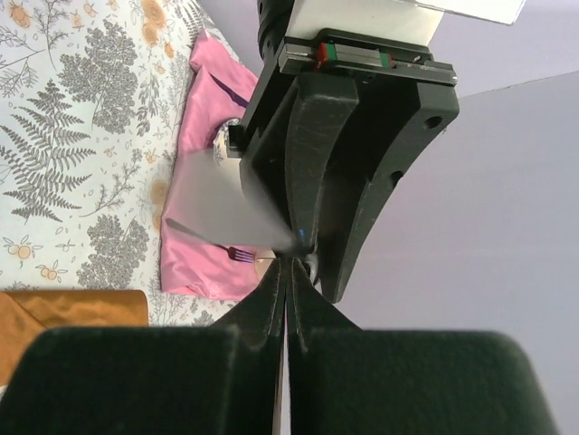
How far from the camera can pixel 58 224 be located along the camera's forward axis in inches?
15.19

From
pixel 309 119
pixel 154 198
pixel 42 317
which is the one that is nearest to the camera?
pixel 309 119

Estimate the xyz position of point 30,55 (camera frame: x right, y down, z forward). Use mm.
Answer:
(-277, -177, 375)

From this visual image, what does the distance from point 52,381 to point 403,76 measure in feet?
0.453

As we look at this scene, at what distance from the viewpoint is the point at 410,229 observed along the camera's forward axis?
29.20 inches

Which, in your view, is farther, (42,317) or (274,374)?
(42,317)

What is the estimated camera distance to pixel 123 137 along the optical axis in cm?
47.1

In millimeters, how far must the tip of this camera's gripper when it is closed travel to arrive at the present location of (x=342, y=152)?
66

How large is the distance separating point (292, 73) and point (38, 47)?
394 millimetres

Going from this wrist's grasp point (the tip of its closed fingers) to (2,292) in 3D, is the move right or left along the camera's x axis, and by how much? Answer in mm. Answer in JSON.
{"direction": "left", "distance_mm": 261}

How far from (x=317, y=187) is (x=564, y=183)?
2.258 ft

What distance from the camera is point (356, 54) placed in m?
0.127

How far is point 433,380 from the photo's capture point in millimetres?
31

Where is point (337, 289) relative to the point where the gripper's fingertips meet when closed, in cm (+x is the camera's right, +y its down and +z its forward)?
(2.7, 1.7, 4.1)

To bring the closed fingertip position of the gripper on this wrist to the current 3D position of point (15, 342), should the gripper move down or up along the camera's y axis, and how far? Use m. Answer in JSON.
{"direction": "down", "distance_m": 0.091}

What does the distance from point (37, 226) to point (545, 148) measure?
32.90 inches

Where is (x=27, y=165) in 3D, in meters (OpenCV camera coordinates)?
(-0.271, -0.058, 0.363)

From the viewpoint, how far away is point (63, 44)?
16.10 inches

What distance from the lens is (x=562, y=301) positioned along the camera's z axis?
22.39 inches

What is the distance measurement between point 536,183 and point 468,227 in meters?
0.147

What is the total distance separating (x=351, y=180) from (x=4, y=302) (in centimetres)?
33.7

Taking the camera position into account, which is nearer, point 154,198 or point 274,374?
point 274,374

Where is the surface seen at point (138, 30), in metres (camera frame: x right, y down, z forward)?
(-0.220, -0.277, 0.511)

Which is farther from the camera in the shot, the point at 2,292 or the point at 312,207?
the point at 2,292

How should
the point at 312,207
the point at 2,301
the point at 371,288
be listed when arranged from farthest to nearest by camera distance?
the point at 371,288 → the point at 2,301 → the point at 312,207

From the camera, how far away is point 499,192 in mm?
688

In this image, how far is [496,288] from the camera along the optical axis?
24.45 inches
